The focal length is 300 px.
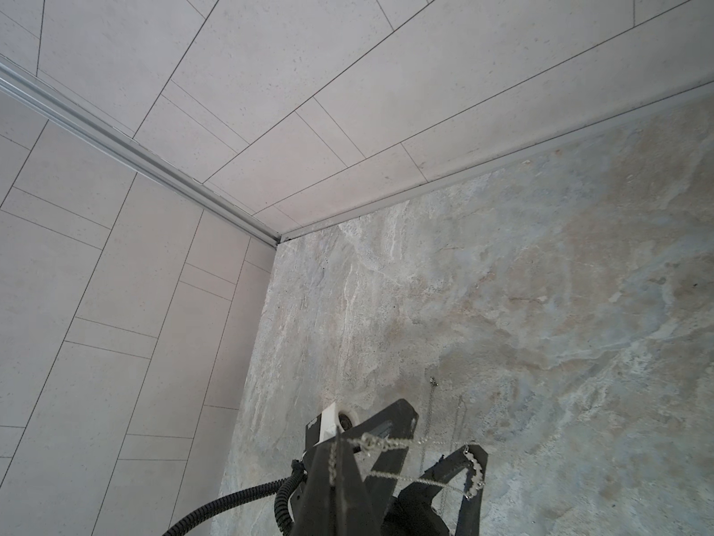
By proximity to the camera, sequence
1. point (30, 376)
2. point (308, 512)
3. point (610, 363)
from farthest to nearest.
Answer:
point (30, 376), point (610, 363), point (308, 512)

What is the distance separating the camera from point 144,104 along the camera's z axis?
1.466ft

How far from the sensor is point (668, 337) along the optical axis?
26.4 centimetres

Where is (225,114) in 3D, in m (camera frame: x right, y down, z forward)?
(-0.199, -0.212, 0.442)

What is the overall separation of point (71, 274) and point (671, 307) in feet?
2.46

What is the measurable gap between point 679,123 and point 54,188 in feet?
2.63

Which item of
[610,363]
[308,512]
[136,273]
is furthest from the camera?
[136,273]

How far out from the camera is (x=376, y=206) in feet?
1.77

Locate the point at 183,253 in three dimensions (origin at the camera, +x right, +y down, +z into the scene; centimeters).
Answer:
(-35.9, -2.7, 58.8)

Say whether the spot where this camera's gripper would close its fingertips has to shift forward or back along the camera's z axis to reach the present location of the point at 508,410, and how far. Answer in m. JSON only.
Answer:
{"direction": "forward", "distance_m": 0.216}

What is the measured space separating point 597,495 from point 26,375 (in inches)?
27.70

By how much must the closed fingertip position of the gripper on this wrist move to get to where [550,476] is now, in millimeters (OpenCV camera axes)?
(177, 115, 179)

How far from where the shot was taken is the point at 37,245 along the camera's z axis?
0.43 metres

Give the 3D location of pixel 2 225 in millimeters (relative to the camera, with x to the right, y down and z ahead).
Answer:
(-530, -60, 402)

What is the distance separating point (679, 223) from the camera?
288 mm

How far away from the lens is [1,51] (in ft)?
1.31

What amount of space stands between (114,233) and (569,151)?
2.261 feet

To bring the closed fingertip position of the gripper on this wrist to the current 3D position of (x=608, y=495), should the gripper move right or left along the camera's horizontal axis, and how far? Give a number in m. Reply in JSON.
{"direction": "right", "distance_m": 0.205}

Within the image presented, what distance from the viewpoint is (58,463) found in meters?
0.41

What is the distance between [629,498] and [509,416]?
90mm

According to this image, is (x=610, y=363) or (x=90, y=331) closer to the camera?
(x=610, y=363)

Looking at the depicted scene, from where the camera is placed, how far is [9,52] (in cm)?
39.8

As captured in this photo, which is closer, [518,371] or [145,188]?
[518,371]

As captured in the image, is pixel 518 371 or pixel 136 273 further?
pixel 136 273

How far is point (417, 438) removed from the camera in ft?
1.14

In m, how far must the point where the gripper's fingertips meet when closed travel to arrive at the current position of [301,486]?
0.15

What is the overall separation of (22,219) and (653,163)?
2.620 ft
